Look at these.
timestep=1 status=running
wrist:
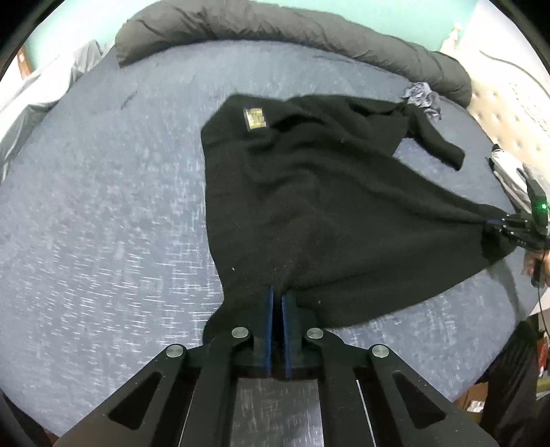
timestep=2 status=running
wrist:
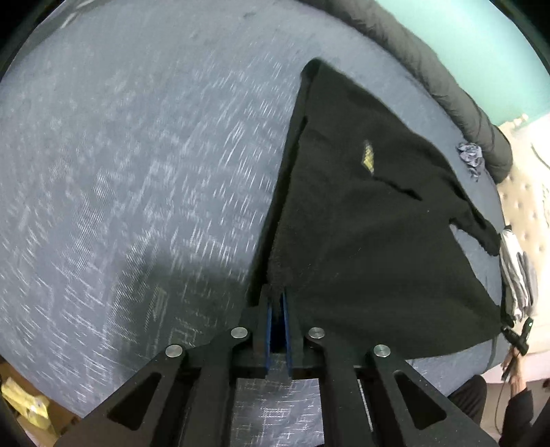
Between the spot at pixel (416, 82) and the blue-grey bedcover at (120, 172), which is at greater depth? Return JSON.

{"answer": "spot at pixel (416, 82)"}

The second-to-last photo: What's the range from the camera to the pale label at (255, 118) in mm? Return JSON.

{"answer_mm": 240}

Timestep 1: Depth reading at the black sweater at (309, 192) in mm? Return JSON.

{"answer_mm": 213}

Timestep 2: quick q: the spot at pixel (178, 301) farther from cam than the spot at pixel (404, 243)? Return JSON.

{"answer": false}

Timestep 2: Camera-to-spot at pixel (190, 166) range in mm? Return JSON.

{"answer_mm": 139}

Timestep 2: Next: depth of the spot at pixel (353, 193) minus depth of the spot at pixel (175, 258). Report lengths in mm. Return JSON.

{"answer_mm": 67}

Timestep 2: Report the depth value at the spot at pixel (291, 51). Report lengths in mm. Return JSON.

{"answer_mm": 251}

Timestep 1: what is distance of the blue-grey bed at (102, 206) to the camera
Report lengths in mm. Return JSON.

{"answer_mm": 198}

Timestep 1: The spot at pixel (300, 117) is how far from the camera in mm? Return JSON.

{"answer_mm": 253}

